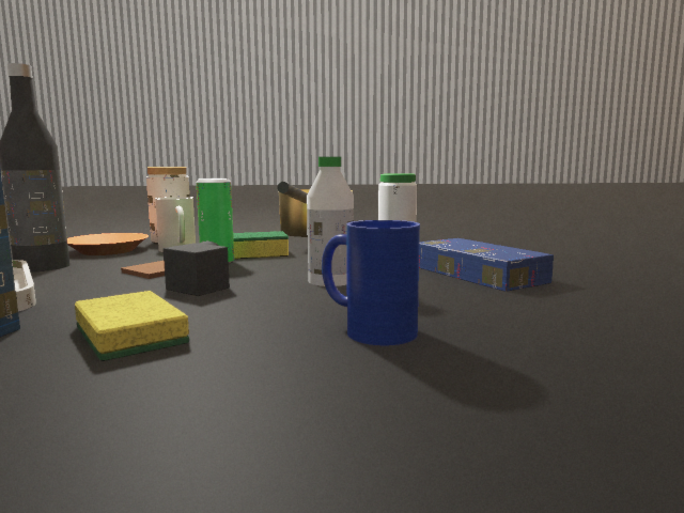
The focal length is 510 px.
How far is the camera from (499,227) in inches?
49.11

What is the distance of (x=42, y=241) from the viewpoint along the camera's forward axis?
2.473ft

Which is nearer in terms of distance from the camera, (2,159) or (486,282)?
(486,282)

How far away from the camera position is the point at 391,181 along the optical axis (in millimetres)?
913

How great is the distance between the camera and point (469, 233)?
3.732ft

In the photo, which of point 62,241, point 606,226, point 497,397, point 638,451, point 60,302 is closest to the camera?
point 638,451

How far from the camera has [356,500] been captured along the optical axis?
0.779 feet

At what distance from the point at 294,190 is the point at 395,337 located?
562 millimetres

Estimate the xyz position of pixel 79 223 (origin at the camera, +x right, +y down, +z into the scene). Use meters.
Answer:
(-0.717, -0.089, 1.381)

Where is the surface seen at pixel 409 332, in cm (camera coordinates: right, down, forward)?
(6.0, 6.8, 44.7)

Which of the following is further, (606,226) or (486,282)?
(606,226)

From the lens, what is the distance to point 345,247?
0.653 metres

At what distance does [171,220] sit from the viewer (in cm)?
90.6

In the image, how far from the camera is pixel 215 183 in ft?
2.515

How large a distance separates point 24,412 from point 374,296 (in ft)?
0.869

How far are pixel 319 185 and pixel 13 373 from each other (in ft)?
1.261

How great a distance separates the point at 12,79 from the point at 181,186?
1.079ft
